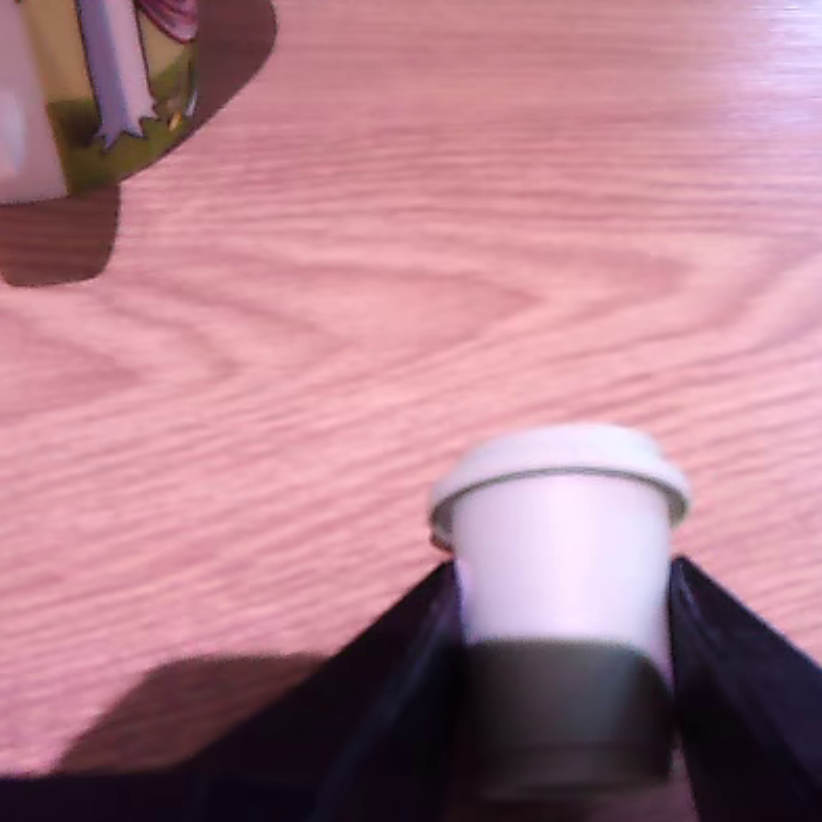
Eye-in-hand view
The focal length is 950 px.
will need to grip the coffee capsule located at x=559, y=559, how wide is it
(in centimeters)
About 2.6 cm across.
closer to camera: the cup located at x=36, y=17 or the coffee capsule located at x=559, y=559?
The closer one is the coffee capsule.
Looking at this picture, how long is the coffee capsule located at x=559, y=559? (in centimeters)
Maybe 4.2 cm.
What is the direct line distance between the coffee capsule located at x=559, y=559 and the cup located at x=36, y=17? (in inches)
Just about 4.6 in.
